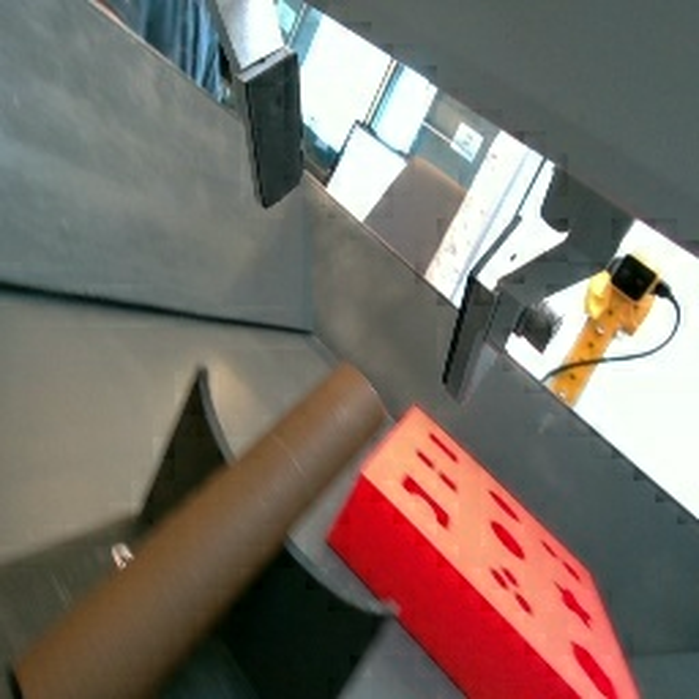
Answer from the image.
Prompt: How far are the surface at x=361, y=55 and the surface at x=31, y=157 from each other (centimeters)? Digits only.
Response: 295.0

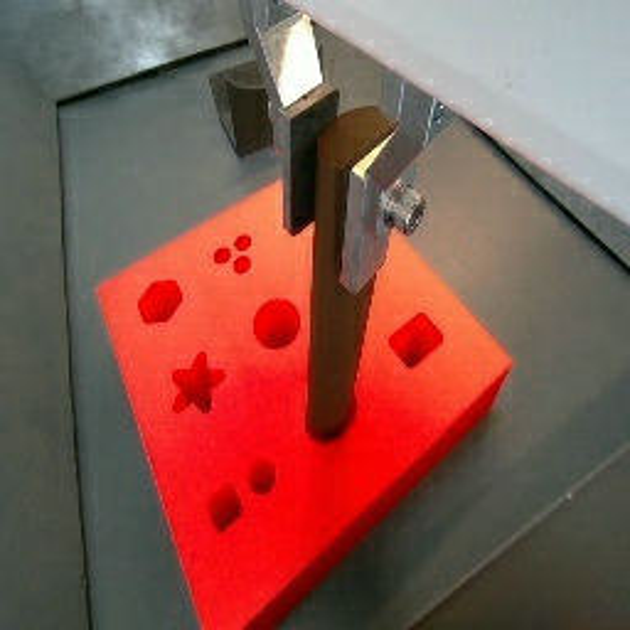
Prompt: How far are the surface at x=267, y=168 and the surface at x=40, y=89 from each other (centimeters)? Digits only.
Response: 35.7

